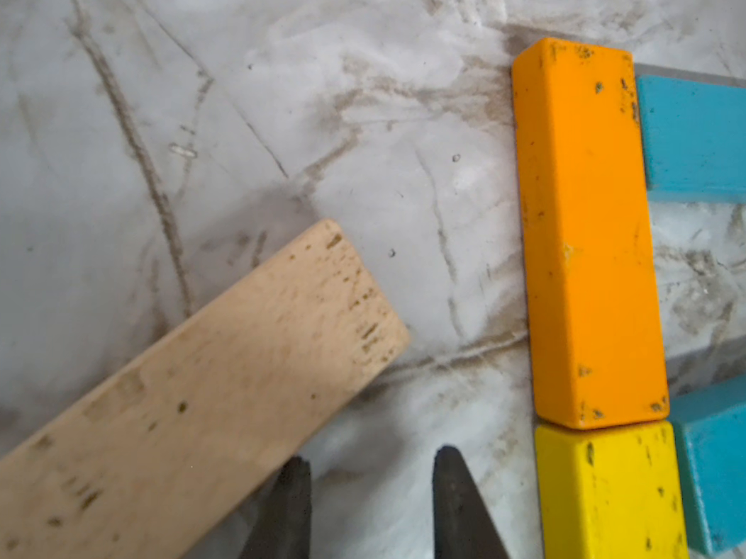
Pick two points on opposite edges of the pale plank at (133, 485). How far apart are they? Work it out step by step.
Actual size: about 2.9 cm
Opposite edges: (73, 404), (184, 553)
Size in pixels = sqrt((184 - 73)^2 + (553 - 404)^2) = 186 px
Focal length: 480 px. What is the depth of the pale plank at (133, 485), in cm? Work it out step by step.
Distance from the camera = focal length * actual size / size in pixels = 480 * 2.9 / 186 = 7.5 cm
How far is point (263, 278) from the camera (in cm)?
8.8
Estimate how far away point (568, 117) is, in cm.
11.7
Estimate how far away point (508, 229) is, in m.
0.123
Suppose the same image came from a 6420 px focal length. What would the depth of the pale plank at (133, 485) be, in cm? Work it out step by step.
Distance from the camera = focal length * actual size / size in pixels = 6420 * 2.9 / 186 = 100.1 cm
